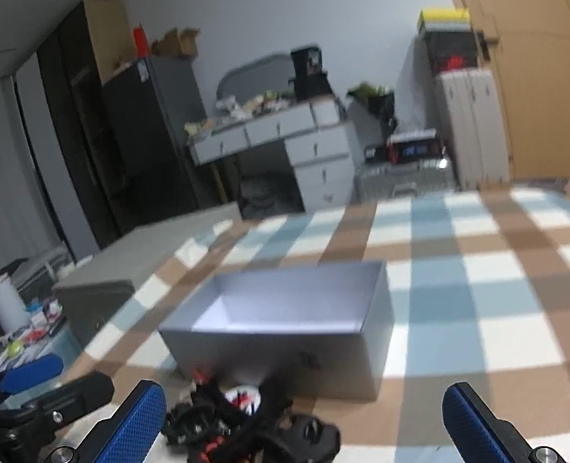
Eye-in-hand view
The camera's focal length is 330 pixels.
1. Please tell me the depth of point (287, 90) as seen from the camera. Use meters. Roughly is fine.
It's about 2.05 meters away.
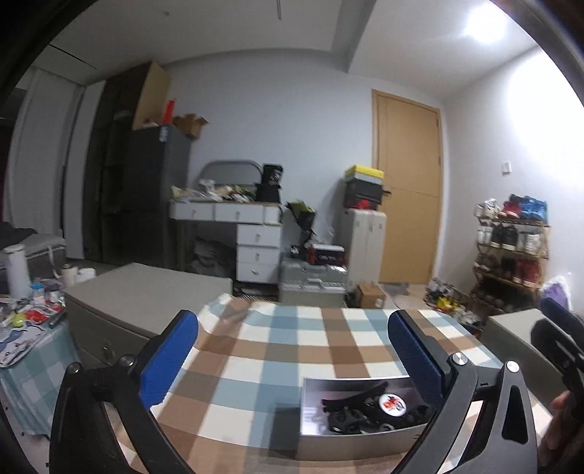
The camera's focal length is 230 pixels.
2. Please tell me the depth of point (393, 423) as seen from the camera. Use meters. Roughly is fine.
It's about 0.20 meters away.
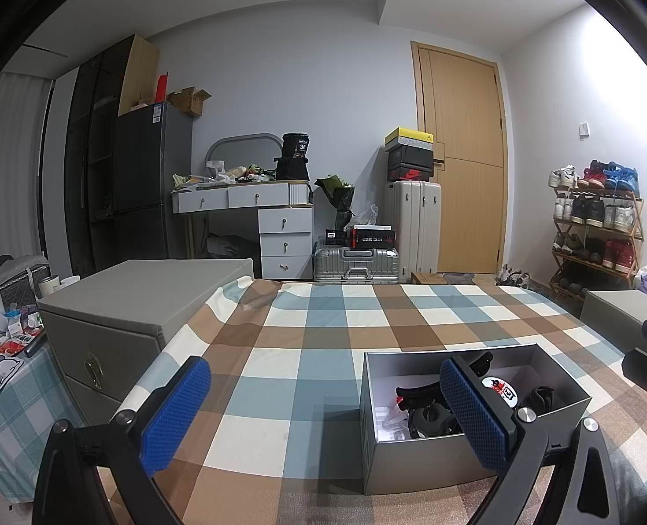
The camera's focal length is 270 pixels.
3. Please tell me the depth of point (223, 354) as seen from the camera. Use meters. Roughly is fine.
It's about 0.32 meters away.
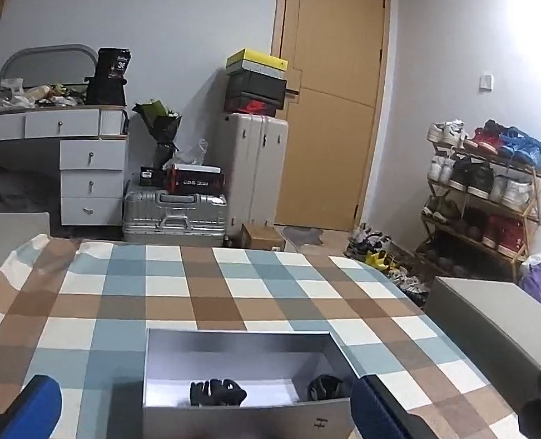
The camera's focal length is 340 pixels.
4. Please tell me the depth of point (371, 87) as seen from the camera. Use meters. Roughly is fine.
It's about 2.44 meters away.
